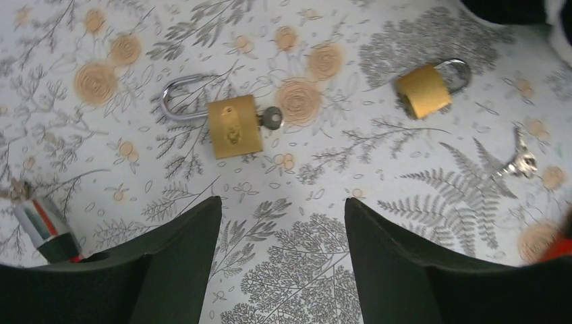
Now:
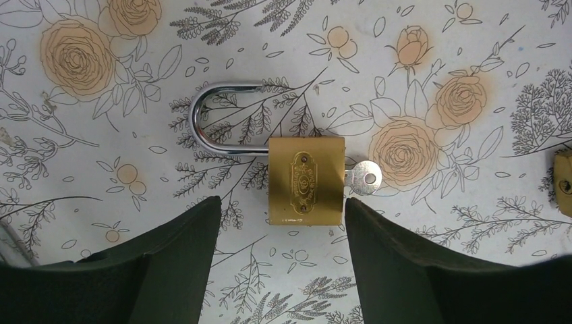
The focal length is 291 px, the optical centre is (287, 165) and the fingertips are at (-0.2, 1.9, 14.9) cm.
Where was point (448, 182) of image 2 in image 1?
[333, 115]
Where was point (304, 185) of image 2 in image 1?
[232, 126]
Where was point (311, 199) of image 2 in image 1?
[238, 134]
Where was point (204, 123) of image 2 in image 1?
[170, 106]
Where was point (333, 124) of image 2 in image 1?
[248, 92]
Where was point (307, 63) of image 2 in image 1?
[226, 59]
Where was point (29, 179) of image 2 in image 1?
[65, 164]
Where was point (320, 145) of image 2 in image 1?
[238, 100]
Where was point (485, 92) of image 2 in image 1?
[337, 54]
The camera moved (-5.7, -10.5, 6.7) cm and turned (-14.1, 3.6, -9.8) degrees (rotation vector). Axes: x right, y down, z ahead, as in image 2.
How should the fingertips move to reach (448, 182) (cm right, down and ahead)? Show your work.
Same point in image 1: (333, 115)
Lens distortion: small
Without the rotation = (333, 115) rotated by (14.1, -3.6, 9.8) degrees = (332, 45)
Shift in y = 45 − 182 = -137 px
Pixels from centre = 45 − 165 = -120 px
Depth = (focal length × move down − pixels from centre × move ahead) ÷ shift = (291 × (-10.5) − (-120) × 6.7) ÷ (-137) = (-3055.5 − (-804)) ÷ (-137) = -2251.5 ÷ (-137) = 16.4 cm
Right of the camera = (x − centre x) × depth ÷ focal length = (448 − 287) × 16.4 ÷ 291 = 9.1 cm
Down from the camera = (y − centre y) × depth ÷ focal length = (182 − 165) × 16.4 ÷ 291 = 1.0 cm
From the fingertips = (right, down, depth) − fingertips = (9.1, 1.0, 16.4) − (-0.2, 1.9, 14.9) = (9.3, -0.9, 1.5) cm
Is that point where the fingertips would close? no
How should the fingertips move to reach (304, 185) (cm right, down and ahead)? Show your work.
Same point in image 1: (232, 126)
Lens distortion: small
Without the rotation = (232, 126) rotated by (14.1, -3.6, 9.8) degrees = (223, 37)
Shift in y = 37 − 185 = -148 px
Pixels from centre = 37 − 165 = -128 px
Depth = (focal length × move down − pixels from centre × move ahead) ÷ shift = (291 × (-10.5) − (-128) × 6.7) ÷ (-148) = (-3055.5 − (-857.6)) ÷ (-148) = -2197.9 ÷ (-148) = 14.9 cm
Right of the camera = (x − centre x) × depth ÷ focal length = (304 − 287) × 14.9 ÷ 291 = 0.9 cm
Down from the camera = (y − centre y) × depth ÷ focal length = (185 − 165) × 14.9 ÷ 291 = 1.0 cm
From the fingertips = (right, down, depth) − fingertips = (0.9, 1.0, 14.9) − (-0.2, 1.9, 14.9) = (1.1, -0.9, 0.0) cm
Is that point where the fingertips would close? maybe
